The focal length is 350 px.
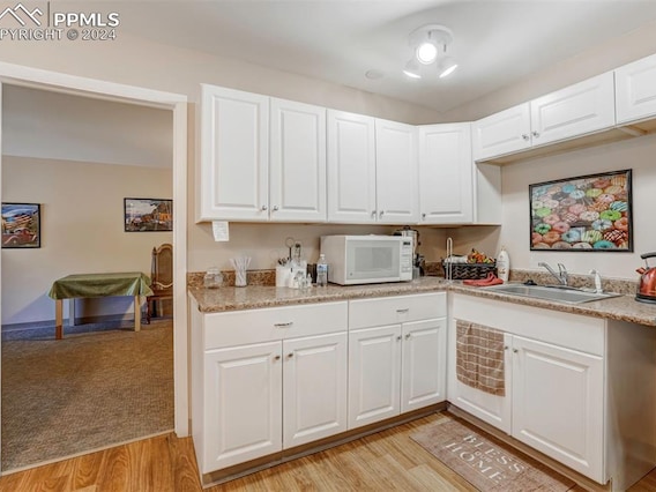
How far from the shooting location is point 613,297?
6.29ft

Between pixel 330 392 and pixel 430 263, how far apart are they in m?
1.64

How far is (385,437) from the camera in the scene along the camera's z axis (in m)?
2.15

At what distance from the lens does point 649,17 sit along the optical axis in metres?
1.82

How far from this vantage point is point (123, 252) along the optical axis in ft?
18.2

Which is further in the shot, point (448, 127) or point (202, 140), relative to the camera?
point (448, 127)

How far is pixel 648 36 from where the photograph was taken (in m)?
1.89

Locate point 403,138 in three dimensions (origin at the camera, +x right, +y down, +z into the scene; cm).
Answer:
(59, -84, 268)

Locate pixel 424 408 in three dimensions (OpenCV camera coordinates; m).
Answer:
(0.67, 1.11, 2.36)

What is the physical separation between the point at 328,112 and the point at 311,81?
0.45 metres

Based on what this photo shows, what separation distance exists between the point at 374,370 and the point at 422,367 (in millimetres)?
377

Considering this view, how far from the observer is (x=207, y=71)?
7.73 feet

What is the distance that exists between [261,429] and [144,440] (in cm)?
92

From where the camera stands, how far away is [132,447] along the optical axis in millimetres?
2151

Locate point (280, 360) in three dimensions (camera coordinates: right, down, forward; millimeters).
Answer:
(-252, 615, 1876)

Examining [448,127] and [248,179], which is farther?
[448,127]

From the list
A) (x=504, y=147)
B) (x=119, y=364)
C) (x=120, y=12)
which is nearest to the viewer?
(x=120, y=12)

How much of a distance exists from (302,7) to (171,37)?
88 cm

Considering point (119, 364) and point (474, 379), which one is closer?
point (474, 379)

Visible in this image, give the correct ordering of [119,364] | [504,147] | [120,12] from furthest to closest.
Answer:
[119,364] > [504,147] > [120,12]

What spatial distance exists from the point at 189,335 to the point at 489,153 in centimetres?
244

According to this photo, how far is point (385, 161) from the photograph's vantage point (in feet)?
8.55

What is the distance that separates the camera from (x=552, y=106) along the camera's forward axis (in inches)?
82.6
